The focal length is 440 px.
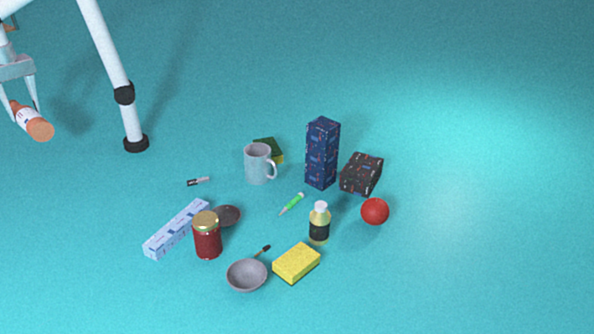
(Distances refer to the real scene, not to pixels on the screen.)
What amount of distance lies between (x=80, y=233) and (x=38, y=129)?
1.080 feet

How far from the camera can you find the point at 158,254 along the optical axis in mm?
1041

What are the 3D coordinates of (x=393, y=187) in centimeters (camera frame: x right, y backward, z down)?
(28.3, -130.3, 5.9)

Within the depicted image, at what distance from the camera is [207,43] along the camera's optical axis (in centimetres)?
224.1

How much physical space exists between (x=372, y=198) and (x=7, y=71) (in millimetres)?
1024

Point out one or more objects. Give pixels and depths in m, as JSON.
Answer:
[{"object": "bowl", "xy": [227, 214], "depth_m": 1.183}, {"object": "jar", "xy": [207, 235], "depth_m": 1.000}, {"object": "box", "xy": [322, 152], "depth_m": 1.205}]

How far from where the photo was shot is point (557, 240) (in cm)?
113.5

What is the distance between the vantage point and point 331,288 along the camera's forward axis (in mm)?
994

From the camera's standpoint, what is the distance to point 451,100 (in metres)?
1.76

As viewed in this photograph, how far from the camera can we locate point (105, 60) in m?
1.25

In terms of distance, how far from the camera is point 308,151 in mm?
1240

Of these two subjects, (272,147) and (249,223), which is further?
(272,147)

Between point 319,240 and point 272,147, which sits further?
point 272,147

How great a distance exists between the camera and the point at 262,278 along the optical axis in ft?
3.27

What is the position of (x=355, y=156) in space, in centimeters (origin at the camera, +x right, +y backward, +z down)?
(17.4, -131.4, -2.9)

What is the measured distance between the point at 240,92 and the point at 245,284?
3.237 feet

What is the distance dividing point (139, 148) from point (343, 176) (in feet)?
2.18

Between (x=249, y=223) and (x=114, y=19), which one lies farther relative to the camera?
(x=114, y=19)
